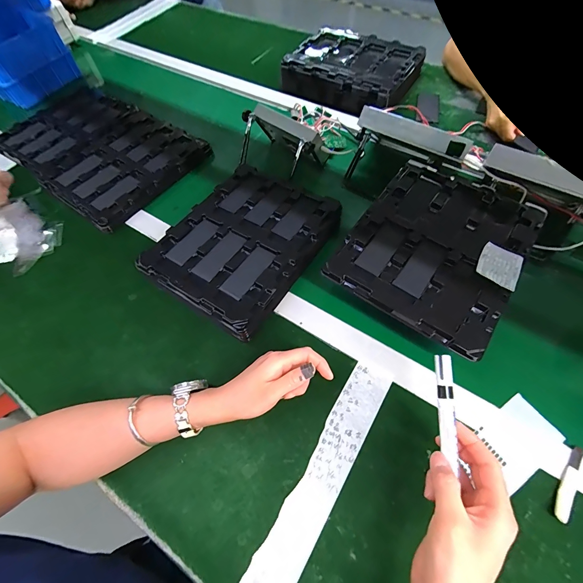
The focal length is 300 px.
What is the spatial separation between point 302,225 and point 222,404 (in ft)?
0.959

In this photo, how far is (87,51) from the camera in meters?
0.934

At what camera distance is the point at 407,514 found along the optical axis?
33.3cm

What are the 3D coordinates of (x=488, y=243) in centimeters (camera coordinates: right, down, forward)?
(26.8, -6.5, 41.3)

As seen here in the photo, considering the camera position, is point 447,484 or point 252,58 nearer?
point 447,484

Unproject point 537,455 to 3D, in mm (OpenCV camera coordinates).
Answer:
(287, 190, 354)

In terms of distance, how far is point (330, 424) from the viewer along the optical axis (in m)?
0.384

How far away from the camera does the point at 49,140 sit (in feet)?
2.254

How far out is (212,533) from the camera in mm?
334

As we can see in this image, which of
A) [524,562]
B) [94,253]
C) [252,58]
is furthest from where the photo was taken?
[252,58]

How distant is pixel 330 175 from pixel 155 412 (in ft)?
1.637

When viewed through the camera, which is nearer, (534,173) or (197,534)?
(197,534)

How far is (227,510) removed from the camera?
1.123 feet

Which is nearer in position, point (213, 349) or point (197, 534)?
point (197, 534)

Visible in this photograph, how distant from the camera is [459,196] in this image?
1.554 ft

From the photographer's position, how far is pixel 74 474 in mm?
327

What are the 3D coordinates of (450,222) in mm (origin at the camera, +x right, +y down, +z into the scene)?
(237, -103, 453)

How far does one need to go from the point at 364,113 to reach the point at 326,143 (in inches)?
4.05

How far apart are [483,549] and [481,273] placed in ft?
0.962

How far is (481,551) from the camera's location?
23.4cm

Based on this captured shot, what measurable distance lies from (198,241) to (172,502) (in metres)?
0.351

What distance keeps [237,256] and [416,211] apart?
0.282m

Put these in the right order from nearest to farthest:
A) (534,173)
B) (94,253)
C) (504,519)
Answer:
1. (504,519)
2. (534,173)
3. (94,253)
